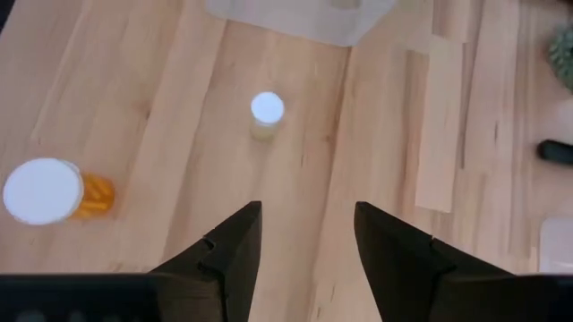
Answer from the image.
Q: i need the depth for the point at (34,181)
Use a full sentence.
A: Seen from the camera, the point at (34,181) lies at a depth of 19.3 centimetres.
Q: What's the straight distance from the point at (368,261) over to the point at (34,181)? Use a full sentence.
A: In the real scene, the point at (368,261) and the point at (34,181) are separated by 22.0 centimetres, point to point.
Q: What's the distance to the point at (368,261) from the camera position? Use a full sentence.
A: Along the camera's viewing axis, the point at (368,261) is 9.4 centimetres out.
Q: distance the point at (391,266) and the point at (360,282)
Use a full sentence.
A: From the point at (391,266) to the point at (360,282) it is 22.3 centimetres.
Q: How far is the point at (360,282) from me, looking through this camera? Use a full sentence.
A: The range from the camera to the point at (360,282) is 27.9 centimetres.
